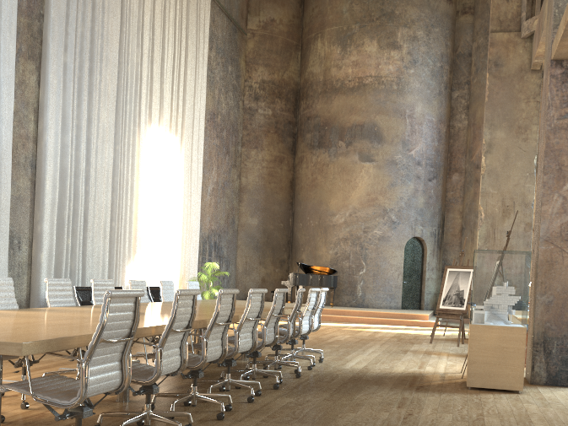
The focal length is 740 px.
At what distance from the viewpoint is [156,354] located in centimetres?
473

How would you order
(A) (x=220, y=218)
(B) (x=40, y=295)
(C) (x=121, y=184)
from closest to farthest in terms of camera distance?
(B) (x=40, y=295), (C) (x=121, y=184), (A) (x=220, y=218)

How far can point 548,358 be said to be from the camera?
8.69 m

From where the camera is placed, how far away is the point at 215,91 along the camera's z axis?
71.2 feet

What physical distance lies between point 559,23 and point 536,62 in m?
6.61

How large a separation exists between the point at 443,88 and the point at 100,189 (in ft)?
43.4

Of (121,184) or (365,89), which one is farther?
(365,89)

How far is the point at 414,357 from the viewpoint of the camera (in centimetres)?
1135

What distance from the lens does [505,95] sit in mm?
15948

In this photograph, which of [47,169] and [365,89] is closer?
[47,169]

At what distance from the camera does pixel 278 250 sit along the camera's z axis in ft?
81.0

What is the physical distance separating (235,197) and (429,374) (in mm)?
15096

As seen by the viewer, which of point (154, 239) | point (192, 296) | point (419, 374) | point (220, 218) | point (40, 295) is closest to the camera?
point (192, 296)

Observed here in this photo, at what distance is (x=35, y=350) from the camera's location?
3.58 meters

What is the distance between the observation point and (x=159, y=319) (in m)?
5.72

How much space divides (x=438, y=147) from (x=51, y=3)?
14.0 m

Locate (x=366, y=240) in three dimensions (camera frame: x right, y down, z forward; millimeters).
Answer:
(2535, 865, 22812)

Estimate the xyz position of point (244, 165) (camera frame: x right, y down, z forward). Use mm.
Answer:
(-1278, -1492, 24249)

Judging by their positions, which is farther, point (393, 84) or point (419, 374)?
point (393, 84)

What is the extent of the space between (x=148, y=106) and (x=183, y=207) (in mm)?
3035

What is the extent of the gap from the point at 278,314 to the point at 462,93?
60.2 feet

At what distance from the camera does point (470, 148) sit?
23.9 m

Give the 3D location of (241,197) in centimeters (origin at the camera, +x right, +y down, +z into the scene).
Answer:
(-136, -47, 2415)
